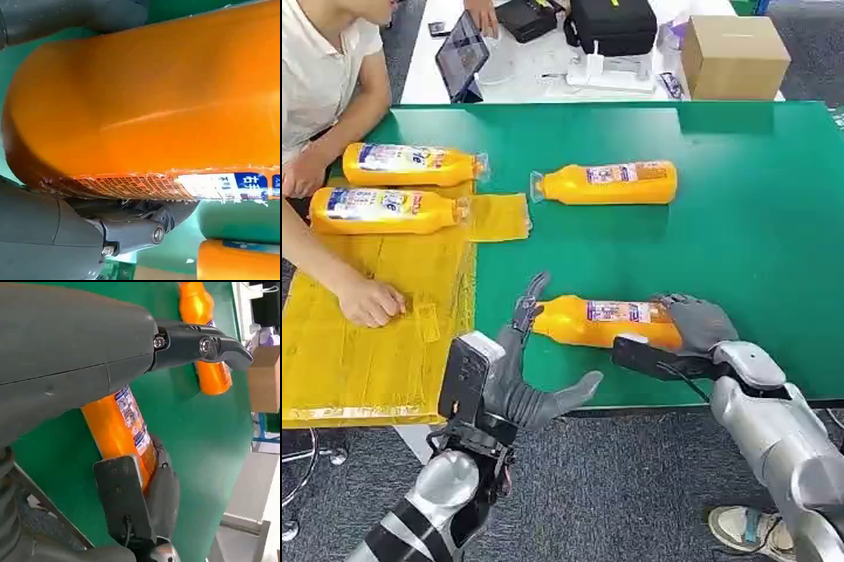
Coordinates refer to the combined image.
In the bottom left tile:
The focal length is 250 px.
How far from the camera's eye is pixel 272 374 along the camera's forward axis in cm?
80.8

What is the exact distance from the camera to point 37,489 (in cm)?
31.5

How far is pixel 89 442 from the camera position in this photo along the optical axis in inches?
14.46

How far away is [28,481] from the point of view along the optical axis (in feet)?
1.01
